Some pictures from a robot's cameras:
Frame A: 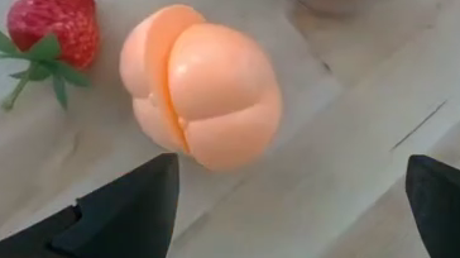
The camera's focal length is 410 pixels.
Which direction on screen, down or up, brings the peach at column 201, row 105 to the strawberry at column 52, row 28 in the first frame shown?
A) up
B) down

A) up

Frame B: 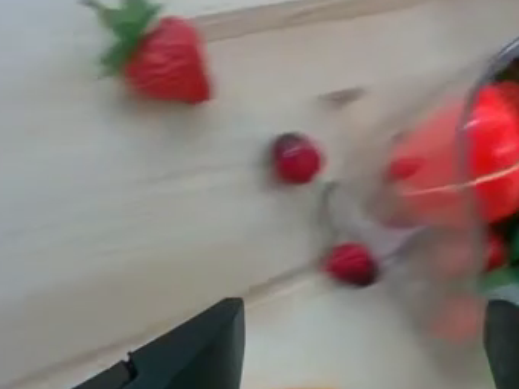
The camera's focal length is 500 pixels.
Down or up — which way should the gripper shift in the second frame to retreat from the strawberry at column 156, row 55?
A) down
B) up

A) down

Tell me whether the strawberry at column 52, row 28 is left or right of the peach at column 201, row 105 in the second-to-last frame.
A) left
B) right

A) left

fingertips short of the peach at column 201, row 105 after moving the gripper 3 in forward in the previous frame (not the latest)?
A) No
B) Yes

A) No

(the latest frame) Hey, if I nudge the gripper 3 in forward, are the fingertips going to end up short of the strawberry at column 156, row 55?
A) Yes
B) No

A) Yes

